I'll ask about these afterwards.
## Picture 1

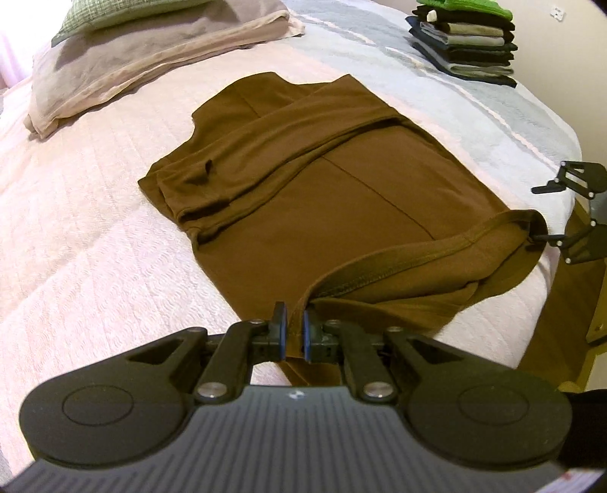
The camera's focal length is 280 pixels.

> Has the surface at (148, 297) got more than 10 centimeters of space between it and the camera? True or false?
True
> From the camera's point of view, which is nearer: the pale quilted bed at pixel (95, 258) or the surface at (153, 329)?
surface at (153, 329)
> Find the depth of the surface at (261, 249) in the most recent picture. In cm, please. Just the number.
29
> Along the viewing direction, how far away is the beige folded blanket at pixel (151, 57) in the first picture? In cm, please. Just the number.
46
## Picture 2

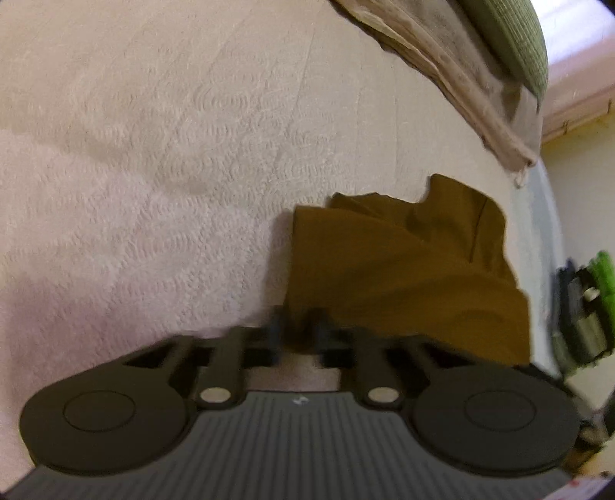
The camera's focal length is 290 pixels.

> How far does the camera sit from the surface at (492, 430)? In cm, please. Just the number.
4
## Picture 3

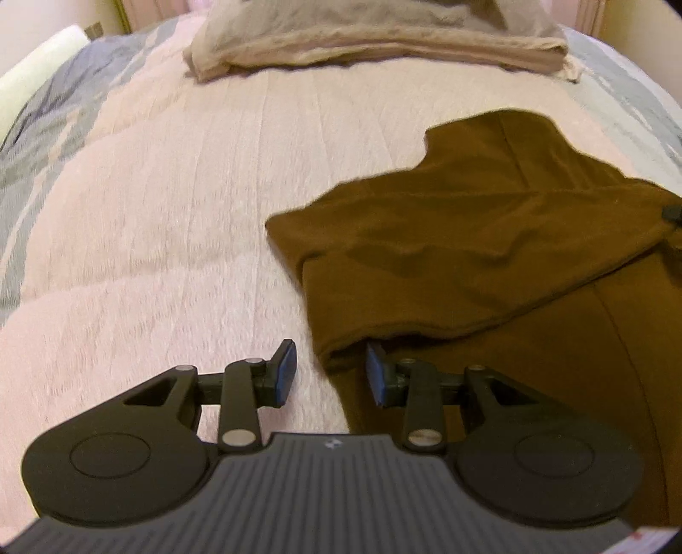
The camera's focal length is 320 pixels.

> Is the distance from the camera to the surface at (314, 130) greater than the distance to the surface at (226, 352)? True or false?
True
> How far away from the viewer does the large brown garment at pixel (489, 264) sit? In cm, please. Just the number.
19
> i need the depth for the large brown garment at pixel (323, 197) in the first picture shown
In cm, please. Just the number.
33
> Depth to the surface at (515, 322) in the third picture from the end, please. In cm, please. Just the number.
25
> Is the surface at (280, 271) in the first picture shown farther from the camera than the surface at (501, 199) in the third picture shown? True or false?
True
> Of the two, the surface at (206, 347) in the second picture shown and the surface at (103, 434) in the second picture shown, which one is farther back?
surface at (206, 347) in the second picture shown
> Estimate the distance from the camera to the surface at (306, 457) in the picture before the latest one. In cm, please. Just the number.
5
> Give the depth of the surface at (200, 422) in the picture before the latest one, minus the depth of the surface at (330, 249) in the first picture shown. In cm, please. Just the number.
-24
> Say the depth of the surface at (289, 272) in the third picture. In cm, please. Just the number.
20
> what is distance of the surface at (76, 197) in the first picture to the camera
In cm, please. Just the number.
32
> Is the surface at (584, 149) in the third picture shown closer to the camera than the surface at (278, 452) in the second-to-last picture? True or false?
False
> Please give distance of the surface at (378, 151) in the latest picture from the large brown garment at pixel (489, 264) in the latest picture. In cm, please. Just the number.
15
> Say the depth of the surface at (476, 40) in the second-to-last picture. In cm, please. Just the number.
32
